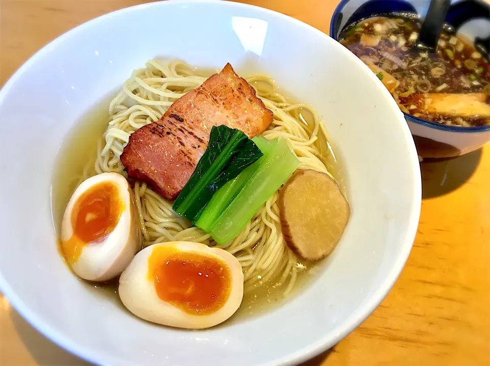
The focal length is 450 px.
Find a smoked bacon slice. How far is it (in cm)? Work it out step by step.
Position in the image: (192, 131)
Opposite edges: (129, 177), (251, 87)
Apparent span = √((251 - 129)² + (177 - 87)²) = 152 px
Real span ≈ 7.6 cm
Depth = focal length · real span / apparent span = 450 · 7.6 / 152 = 22.5 cm
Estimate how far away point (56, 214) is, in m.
0.218
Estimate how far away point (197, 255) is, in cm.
19.6
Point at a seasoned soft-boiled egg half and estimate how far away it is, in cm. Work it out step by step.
Position in the image: (182, 284)
Opposite edges: (119, 283), (242, 286)
Apparent span = √((242 - 119)² + (286 - 283)²) = 123 px
Real span ≈ 5.3 cm
Depth = focal length · real span / apparent span = 450 · 5.3 / 123 = 19.4 cm
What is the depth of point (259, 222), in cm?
23.2
